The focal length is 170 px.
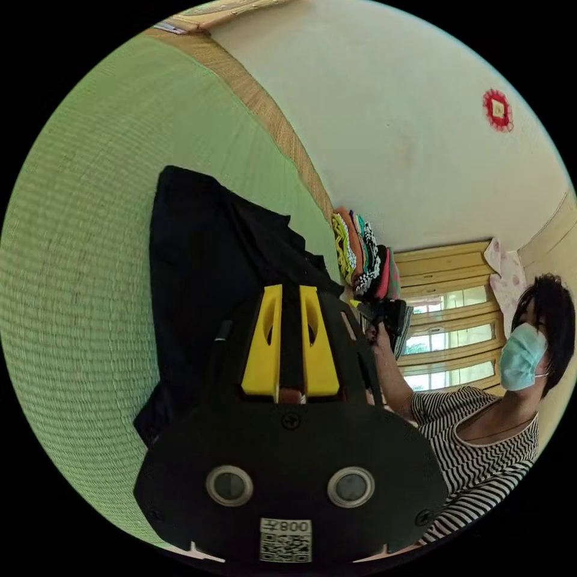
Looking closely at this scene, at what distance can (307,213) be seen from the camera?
1.604ft

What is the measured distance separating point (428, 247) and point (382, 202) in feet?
3.191

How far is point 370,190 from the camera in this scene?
2.610ft

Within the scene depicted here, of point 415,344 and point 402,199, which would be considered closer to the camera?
point 402,199

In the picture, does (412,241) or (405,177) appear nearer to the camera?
(405,177)

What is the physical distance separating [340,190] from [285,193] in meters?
0.644

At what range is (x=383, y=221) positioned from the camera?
41.93 inches

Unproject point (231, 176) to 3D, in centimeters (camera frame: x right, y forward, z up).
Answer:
(-8.9, 21.1, 17.9)

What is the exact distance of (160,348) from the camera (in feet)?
0.373

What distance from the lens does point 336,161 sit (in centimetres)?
63.6

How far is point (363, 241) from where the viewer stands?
2.700 feet

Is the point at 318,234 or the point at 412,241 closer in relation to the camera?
the point at 318,234

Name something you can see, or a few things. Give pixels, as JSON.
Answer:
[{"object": "shirt", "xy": [204, 270]}]

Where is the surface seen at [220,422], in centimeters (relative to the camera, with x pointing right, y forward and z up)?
(-2.4, 4.5, -4.4)

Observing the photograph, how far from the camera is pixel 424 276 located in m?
1.317

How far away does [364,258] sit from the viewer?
31.92 inches

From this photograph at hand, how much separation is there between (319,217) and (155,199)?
598 millimetres

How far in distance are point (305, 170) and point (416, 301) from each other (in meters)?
1.514
